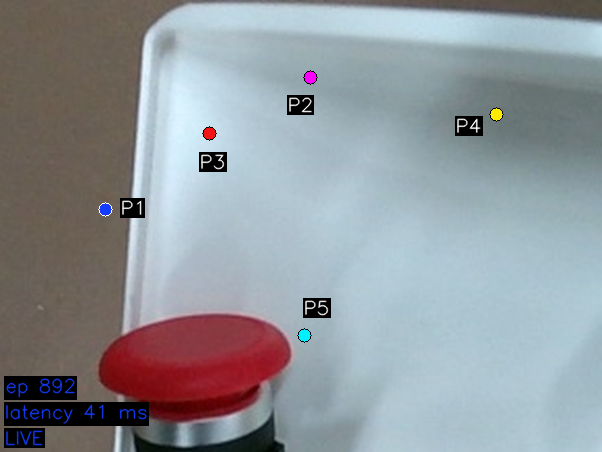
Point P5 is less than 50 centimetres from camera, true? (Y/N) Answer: Y.
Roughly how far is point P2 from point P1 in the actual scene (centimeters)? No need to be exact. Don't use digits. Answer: Twelve centimetres.
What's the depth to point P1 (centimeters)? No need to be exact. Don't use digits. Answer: Thirty-three centimetres.
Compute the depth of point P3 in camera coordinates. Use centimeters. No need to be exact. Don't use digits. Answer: Twenty-five centimetres.
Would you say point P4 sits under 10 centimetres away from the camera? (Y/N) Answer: N.
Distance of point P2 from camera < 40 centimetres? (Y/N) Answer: Y.
